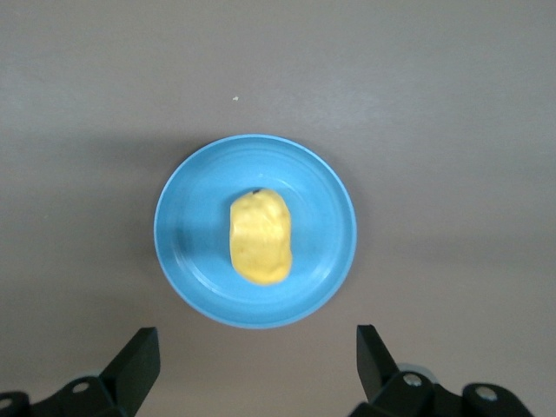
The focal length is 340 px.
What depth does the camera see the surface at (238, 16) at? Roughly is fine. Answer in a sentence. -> In camera coordinates, the surface at (238, 16) has a depth of 12 in.
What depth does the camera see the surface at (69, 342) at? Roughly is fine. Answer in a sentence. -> In camera coordinates, the surface at (69, 342) has a depth of 15 in.
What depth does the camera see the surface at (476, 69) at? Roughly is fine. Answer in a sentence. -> In camera coordinates, the surface at (476, 69) has a depth of 12 in.
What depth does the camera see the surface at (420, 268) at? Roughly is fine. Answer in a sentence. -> In camera coordinates, the surface at (420, 268) has a depth of 14 in.
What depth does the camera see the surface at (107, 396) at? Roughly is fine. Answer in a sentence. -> In camera coordinates, the surface at (107, 396) has a depth of 4 in.
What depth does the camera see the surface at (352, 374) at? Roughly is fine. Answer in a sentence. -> In camera coordinates, the surface at (352, 374) has a depth of 15 in.
